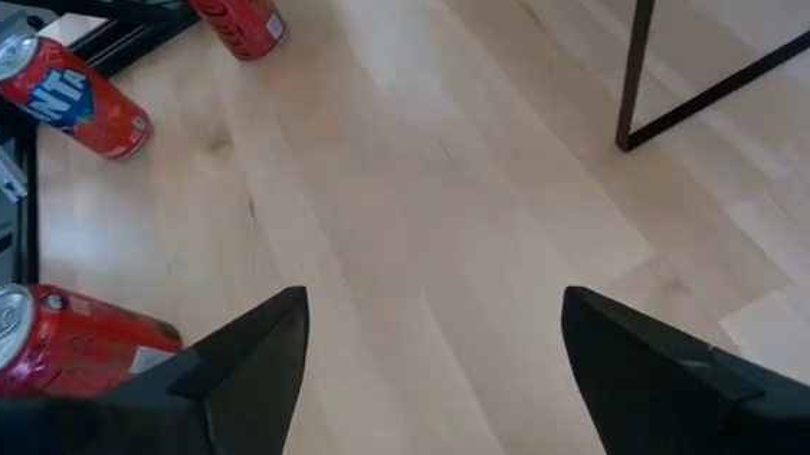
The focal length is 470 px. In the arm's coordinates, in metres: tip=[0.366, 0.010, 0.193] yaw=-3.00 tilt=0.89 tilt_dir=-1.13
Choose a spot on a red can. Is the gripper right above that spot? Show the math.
Red can: pixel (48, 341)
Going straight down, the gripper lands at: (530, 410)
Error right in the picture: about -0.246 m
Error up in the picture: about 0.032 m
Picture right, in the arm's axes = (cos(yaw), sin(yaw)) = (cos(-3.00), sin(-3.00)) = (-0.990, -0.141)
Picture up, in the arm's axes = (-sin(yaw), cos(yaw)) = (0.141, -0.990)
Move = error right * picture right + error up * picture up = -0.246 * (-0.990, -0.141) + 0.032 * (0.141, -0.990) = (0.248, 0.003) m
Target = tip + move = (0.366, 0.010) + (0.248, 0.003) = (0.614, 0.013) m
Length of the move = sqrt(0.248^2 + 0.003^2) = 0.248 m
Lined up (within 0.02 m)? 0.248 >= 0.02, so no
